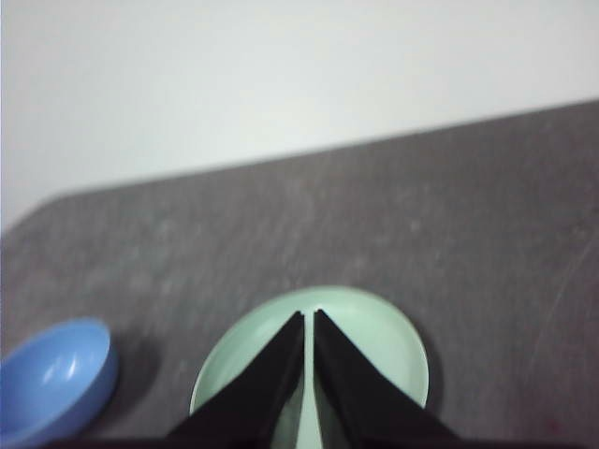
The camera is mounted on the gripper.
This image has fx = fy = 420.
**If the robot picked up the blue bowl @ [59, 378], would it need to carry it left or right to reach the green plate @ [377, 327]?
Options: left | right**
right

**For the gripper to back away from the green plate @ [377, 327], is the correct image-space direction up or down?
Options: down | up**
up

